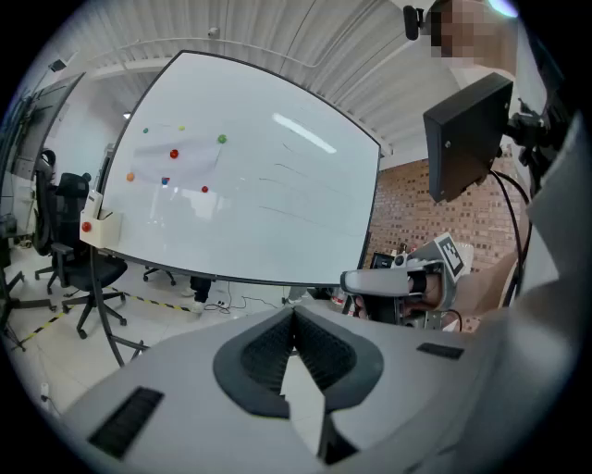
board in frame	YES
